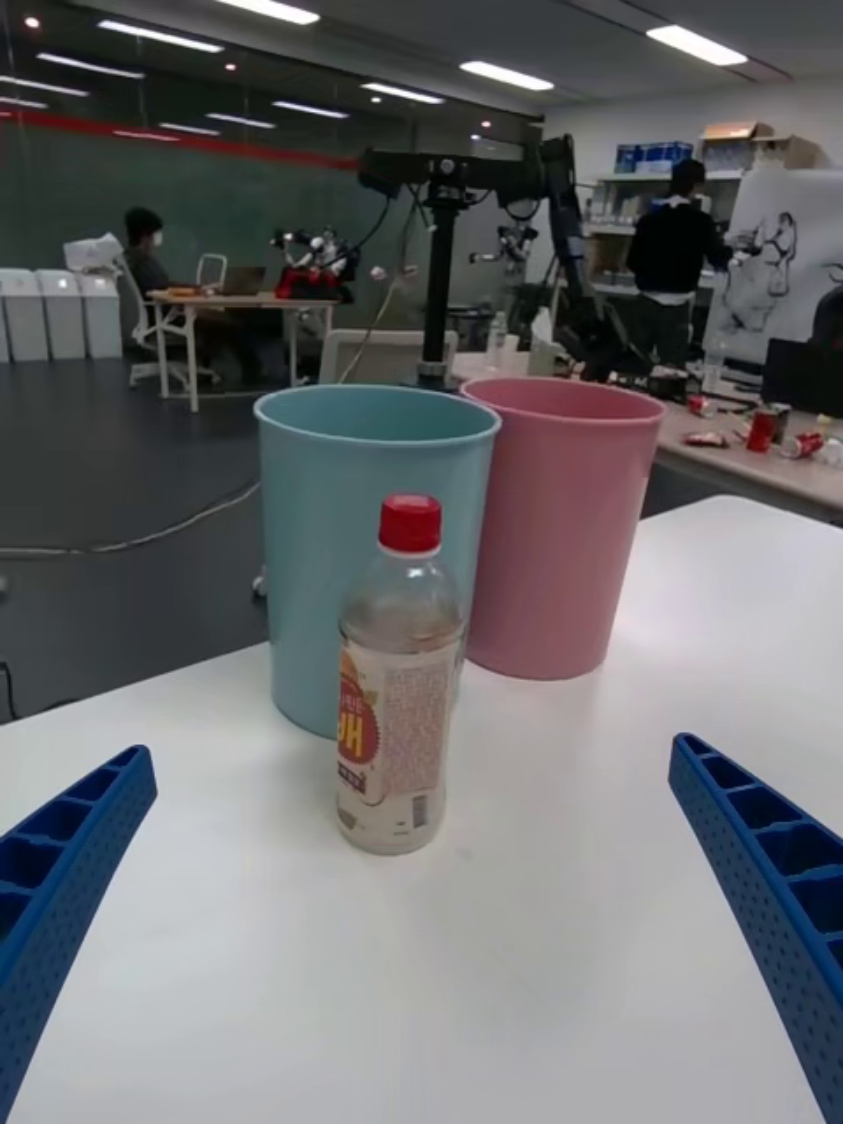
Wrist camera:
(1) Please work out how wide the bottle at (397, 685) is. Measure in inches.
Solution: Approximately 2.6 inches
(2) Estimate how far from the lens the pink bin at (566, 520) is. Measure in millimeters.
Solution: Approximately 512 millimeters
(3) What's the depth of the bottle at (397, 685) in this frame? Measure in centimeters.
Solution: Approximately 35.4 centimeters
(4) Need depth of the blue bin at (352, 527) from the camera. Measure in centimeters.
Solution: Approximately 41.4 centimeters
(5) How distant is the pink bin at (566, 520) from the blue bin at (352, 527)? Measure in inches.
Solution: Approximately 7.0 inches
